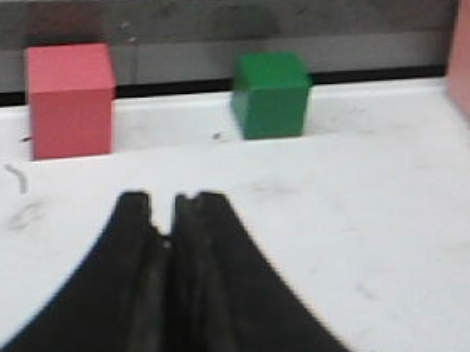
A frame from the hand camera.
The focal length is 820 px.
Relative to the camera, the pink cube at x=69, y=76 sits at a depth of 58.7 cm.
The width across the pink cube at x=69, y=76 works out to 5.8 cm.
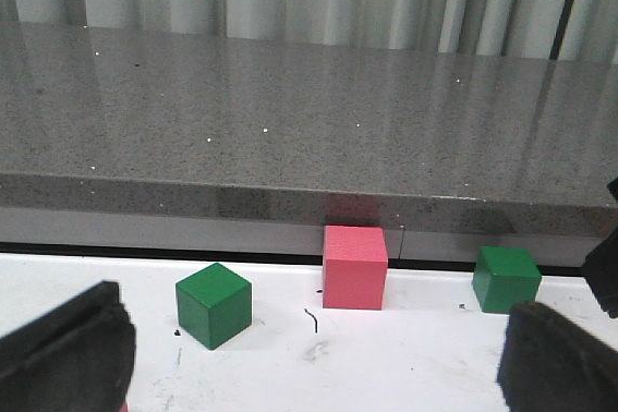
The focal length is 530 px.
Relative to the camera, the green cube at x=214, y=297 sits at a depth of 45.7 cm.
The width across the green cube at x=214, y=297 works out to 7.3 cm.
